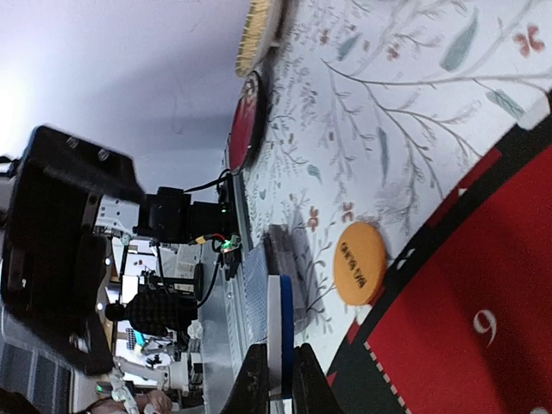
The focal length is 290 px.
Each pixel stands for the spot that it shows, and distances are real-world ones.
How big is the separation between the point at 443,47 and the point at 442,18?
17mm

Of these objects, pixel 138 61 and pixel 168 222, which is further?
pixel 138 61

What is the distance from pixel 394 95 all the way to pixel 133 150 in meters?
0.61

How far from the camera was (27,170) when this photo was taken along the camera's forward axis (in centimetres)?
11.6

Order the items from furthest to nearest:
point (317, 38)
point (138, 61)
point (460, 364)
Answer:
point (138, 61) > point (317, 38) > point (460, 364)

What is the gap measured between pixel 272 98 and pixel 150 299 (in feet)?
9.19

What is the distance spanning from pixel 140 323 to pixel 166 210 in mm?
2577

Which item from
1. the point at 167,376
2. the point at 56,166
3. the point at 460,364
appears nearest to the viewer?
the point at 460,364

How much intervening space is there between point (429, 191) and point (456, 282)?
0.04 metres

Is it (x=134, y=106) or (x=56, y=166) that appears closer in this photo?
(x=56, y=166)

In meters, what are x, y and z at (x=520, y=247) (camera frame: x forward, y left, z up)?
(0.074, -0.081, -0.014)

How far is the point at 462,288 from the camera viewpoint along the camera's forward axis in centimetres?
9.5

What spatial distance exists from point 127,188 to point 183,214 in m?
0.34

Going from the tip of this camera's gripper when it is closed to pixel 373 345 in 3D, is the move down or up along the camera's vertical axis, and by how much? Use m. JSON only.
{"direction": "down", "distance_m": 0.021}

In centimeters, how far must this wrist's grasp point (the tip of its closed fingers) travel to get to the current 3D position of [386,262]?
7.6

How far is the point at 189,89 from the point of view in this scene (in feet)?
1.76

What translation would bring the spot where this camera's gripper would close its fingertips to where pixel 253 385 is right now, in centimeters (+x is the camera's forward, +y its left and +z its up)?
(-2.6, 0.8, 0.5)

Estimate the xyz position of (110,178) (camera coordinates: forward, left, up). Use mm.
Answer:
(107, 68, 11)

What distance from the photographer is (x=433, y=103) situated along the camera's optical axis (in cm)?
12.0

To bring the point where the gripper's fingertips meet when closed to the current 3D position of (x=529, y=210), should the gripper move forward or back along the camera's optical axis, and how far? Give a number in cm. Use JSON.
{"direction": "back", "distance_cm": 2.1}

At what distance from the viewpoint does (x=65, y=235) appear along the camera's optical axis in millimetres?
150

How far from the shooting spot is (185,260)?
87.9 centimetres

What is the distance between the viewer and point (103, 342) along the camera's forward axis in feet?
0.41

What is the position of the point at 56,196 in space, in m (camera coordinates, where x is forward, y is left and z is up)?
(0.140, 0.131, 0.005)

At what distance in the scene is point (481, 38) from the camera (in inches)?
3.55

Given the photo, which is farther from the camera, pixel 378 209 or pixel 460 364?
pixel 378 209

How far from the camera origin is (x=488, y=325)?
0.08 m
